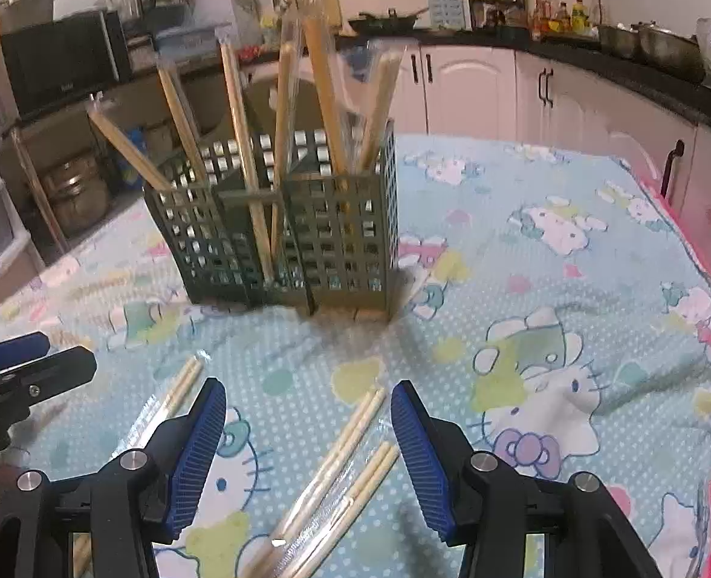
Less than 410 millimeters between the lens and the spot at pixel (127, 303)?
yes
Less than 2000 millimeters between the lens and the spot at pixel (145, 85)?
yes
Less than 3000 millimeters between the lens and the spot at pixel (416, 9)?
yes
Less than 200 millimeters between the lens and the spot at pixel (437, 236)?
no
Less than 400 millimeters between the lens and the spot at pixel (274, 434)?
yes
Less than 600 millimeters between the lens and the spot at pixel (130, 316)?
yes
